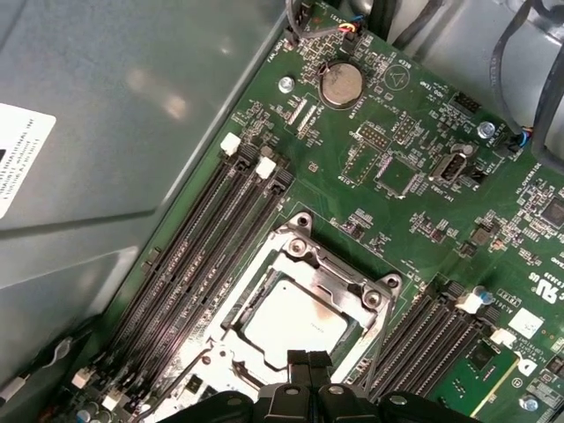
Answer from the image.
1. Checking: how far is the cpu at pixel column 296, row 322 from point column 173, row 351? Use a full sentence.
The cpu at pixel column 296, row 322 and point column 173, row 351 sit about 2.9in from each other.
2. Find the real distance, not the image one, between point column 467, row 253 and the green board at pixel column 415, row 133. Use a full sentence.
The direct distance between point column 467, row 253 and the green board at pixel column 415, row 133 works out to 2.6in.
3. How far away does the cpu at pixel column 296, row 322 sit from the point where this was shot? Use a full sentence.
The range from the camera to the cpu at pixel column 296, row 322 is 7.0in.
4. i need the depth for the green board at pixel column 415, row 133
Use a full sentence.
The camera sees the green board at pixel column 415, row 133 at a depth of 6.8in.
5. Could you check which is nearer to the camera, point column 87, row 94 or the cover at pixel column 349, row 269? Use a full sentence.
When point column 87, row 94 and the cover at pixel column 349, row 269 are compared by distance to the camera, the closer is point column 87, row 94.
